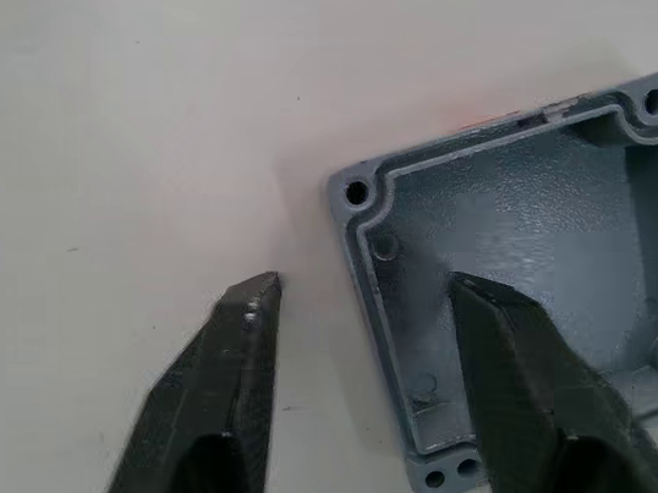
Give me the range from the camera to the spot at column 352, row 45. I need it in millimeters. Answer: 94 mm
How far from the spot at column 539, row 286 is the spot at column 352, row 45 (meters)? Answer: 0.064 m
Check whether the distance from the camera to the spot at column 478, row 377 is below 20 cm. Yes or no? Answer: yes
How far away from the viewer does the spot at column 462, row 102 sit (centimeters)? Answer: 9.8 cm
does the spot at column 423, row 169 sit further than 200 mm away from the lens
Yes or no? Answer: no
